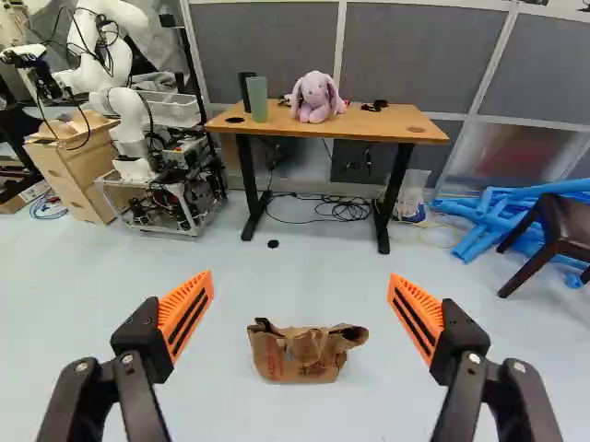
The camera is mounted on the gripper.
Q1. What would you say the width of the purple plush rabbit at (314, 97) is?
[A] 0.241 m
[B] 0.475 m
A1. A

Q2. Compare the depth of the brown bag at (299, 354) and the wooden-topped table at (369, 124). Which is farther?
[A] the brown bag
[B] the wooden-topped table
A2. B

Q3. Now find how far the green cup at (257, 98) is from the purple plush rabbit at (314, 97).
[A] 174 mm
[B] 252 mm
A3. B

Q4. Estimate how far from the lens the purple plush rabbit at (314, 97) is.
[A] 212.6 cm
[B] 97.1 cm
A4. B

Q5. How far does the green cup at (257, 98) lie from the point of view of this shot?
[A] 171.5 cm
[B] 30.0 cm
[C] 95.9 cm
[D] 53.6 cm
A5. C

